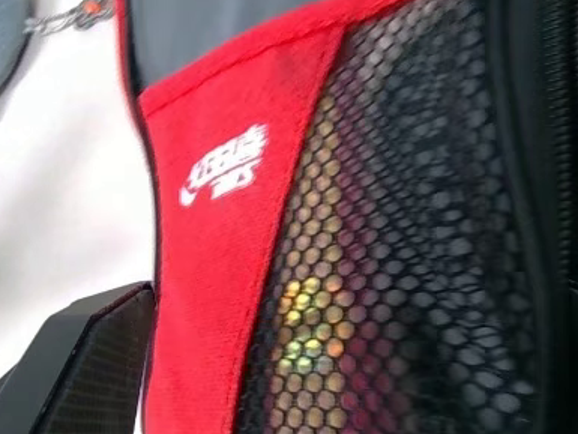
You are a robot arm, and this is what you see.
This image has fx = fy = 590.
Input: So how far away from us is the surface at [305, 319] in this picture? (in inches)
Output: approx. 4.3 inches
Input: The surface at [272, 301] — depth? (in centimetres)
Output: approx. 11.7 centimetres
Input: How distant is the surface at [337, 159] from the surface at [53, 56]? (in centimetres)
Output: approx. 22.9 centimetres
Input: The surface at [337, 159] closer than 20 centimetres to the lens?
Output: yes
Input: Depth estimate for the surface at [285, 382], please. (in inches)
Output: approx. 4.1 inches
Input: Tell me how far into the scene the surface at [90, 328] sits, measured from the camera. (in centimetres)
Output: approx. 7.6 centimetres
